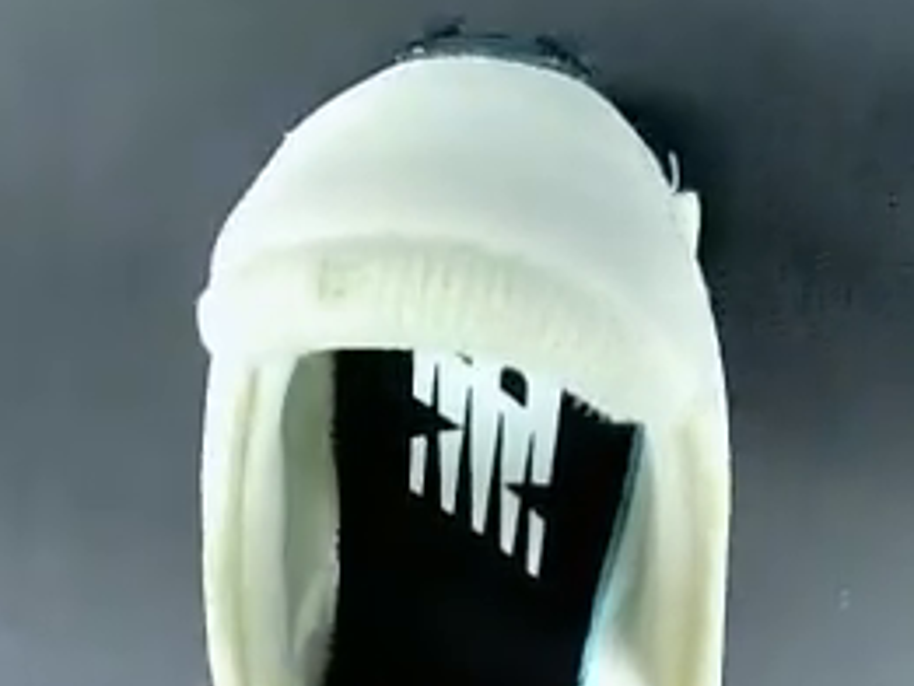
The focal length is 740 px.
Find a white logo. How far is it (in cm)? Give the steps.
Position in the image: (499, 442)
Edge pixels: (409, 455), (552, 472)
Apparent span = √((552 − 409)² + (472 − 455)²) = 144 px
True span ≈ 2.8 cm
Distance = focal length × true span ÷ apparent span = 740 × 2.8 ÷ 144 = 14.4 cm
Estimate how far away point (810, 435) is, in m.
0.18
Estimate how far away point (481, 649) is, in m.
0.15
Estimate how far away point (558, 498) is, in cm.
14.2
